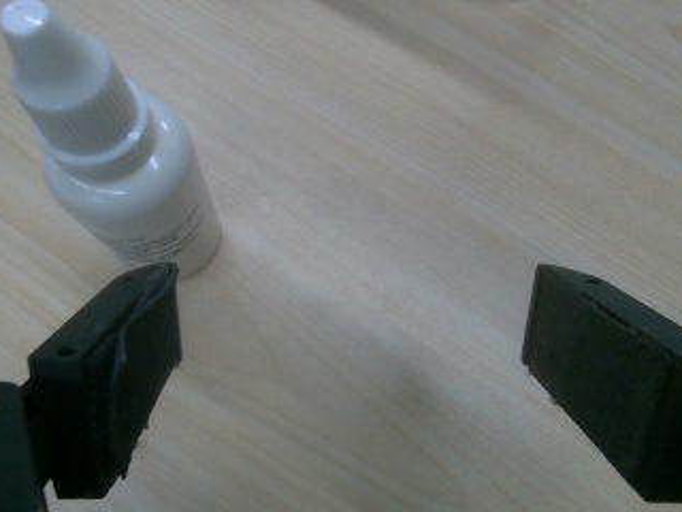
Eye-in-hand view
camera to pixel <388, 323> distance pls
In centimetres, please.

13.9 cm.

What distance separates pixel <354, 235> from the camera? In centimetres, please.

14.6 cm.

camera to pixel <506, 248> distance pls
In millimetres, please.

151 mm.

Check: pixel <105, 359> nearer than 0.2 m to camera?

Yes.

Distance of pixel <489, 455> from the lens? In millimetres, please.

132 mm.

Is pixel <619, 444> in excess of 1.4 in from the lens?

Yes.

